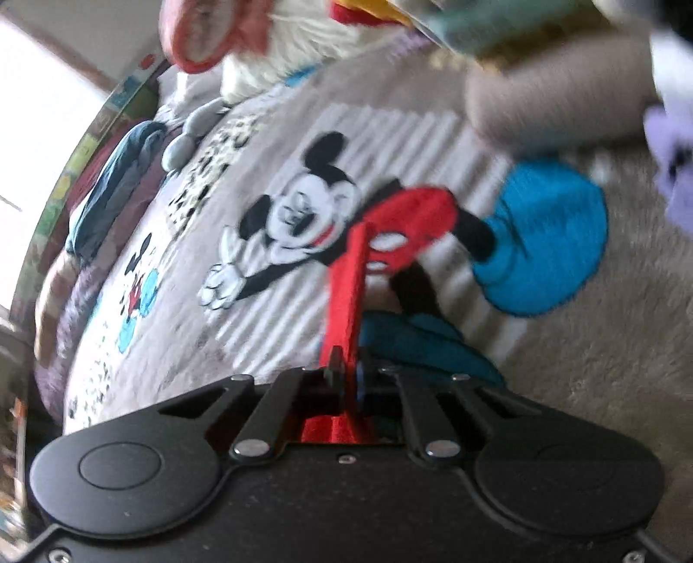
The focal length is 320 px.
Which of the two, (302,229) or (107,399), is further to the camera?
(107,399)

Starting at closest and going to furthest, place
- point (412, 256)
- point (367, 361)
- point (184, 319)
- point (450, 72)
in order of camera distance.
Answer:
point (367, 361) → point (412, 256) → point (450, 72) → point (184, 319)

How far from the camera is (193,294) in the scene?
1.211ft

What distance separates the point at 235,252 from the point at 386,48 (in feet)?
1.103

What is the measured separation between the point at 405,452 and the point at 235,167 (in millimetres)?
495

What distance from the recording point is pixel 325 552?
0.036 metres

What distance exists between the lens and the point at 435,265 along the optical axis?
0.633 feet

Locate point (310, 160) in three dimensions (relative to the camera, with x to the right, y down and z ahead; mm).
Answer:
(-42, -129, 336)

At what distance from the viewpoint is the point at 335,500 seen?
1.88 inches

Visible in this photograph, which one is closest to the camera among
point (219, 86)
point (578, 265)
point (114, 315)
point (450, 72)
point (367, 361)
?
point (367, 361)

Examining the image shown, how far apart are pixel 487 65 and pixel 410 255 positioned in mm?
143

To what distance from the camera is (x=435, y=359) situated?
16.7 cm

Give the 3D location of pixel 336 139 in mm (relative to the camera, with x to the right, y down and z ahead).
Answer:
(-13, -149, 324)

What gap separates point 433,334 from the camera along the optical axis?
17.5cm

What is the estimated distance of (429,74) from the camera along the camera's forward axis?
0.285 meters

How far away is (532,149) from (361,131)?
0.182m

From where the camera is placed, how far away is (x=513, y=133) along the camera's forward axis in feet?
0.548

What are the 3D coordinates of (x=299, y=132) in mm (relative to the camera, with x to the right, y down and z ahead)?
(-63, -186, 381)

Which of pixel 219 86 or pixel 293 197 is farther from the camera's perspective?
pixel 219 86

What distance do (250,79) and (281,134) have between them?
1.066ft

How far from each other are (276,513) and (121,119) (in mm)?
1619

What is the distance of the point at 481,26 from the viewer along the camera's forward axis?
0.456 feet

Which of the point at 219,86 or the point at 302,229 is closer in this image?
the point at 302,229
